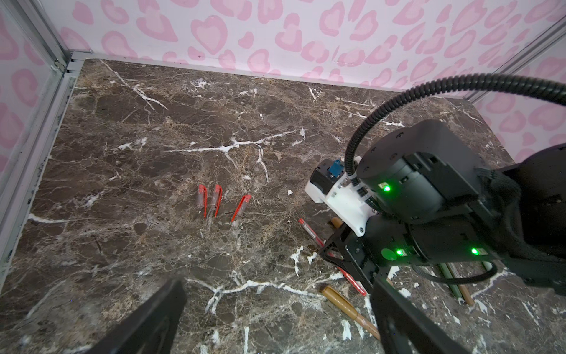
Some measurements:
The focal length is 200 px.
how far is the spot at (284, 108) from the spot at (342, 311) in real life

The Euclidean distance from the spot at (342, 311) to the spot at (284, 108) measures 383 mm.

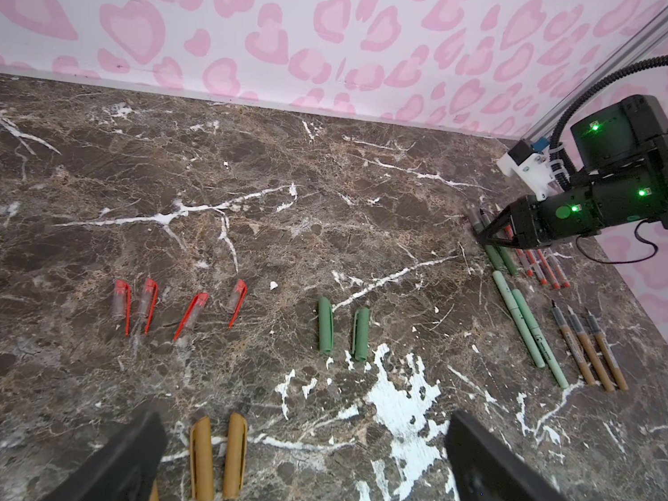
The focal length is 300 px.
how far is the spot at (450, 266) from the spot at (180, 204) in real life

The Euclidean distance from the spot at (180, 204) to the spot at (450, 266) measures 394 mm.

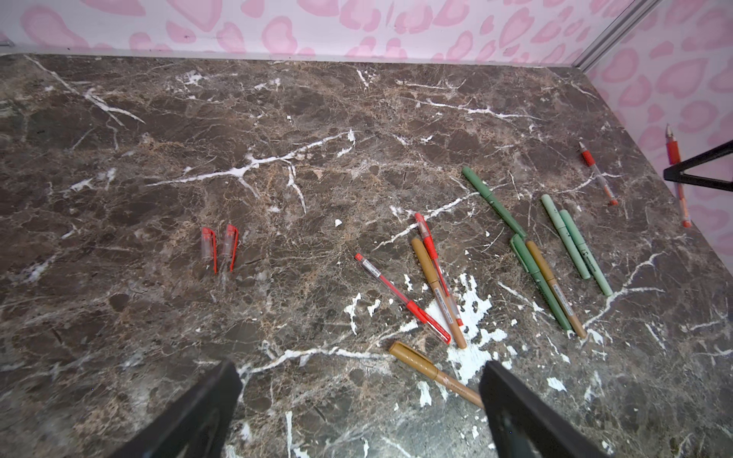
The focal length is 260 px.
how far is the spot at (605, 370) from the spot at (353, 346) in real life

The Euclidean distance from the spot at (353, 346) to the spot at (605, 370) measures 357 mm.

